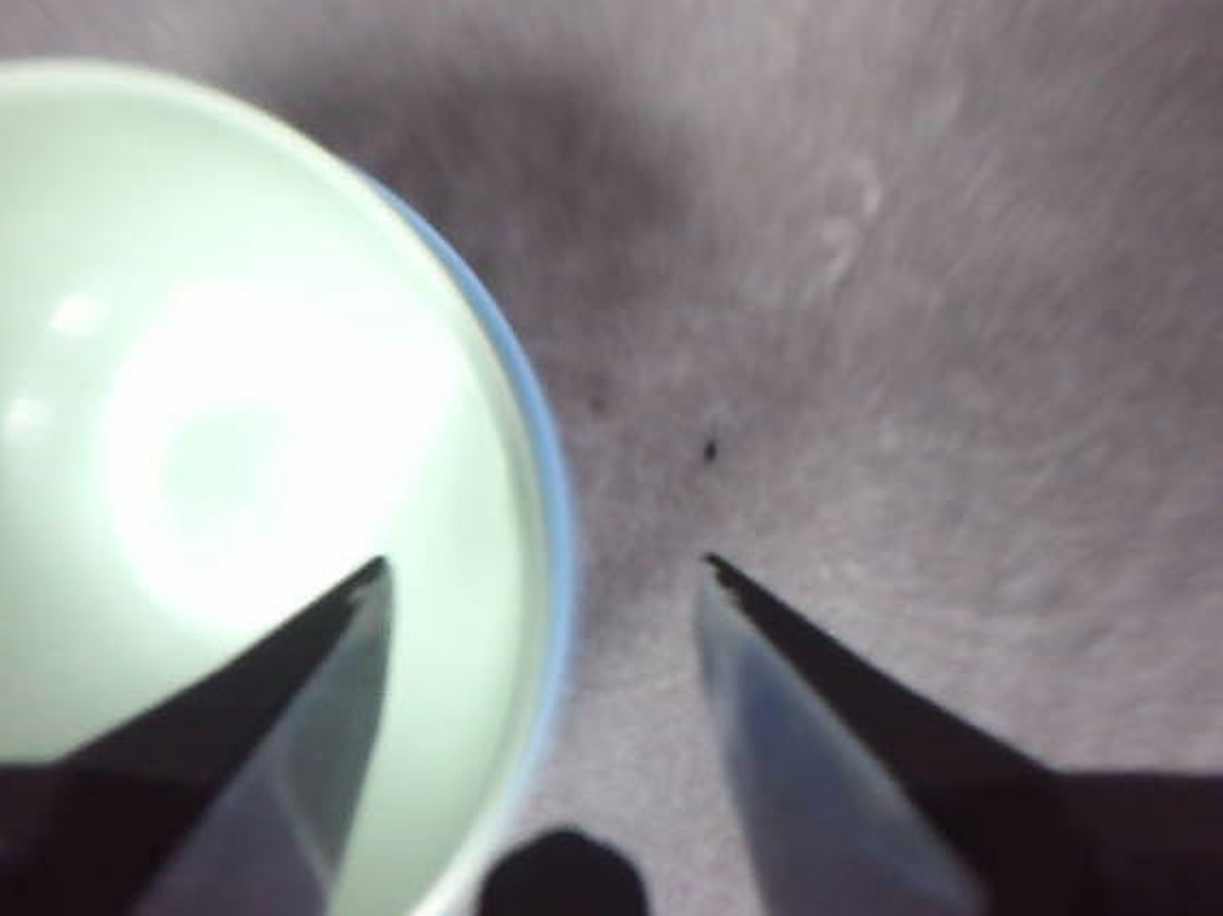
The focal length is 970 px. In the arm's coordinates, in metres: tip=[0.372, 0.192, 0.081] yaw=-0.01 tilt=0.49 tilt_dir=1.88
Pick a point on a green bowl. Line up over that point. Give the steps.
Green bowl: at (161, 462)
Going straight down, the gripper lands at: (563, 571)
Gap right in the picture: about -0.091 m
Gap up in the picture: about 0.016 m
Picture right, in the arm's axes = (cos(yaw), sin(yaw)) = (cos(-0.01), sin(-0.01)) = (1.000, -0.010)
Picture up, in the arm's axes = (-sin(yaw), cos(yaw)) = (0.010, 1.000)
Move = gap right * picture right + gap up * picture up = -0.091 * (1.000, -0.010) + 0.016 * (0.010, 1.000) = (-0.091, 0.017) m
Goal = tip + move = (0.372, 0.192) + (-0.091, 0.017) = (0.281, 0.209) m
Length of the move = sqrt((-0.091)^2 + 0.017^2) = 0.093 m
Already lined up (within 0.02 m)? 0.093 >= 0.02, so no
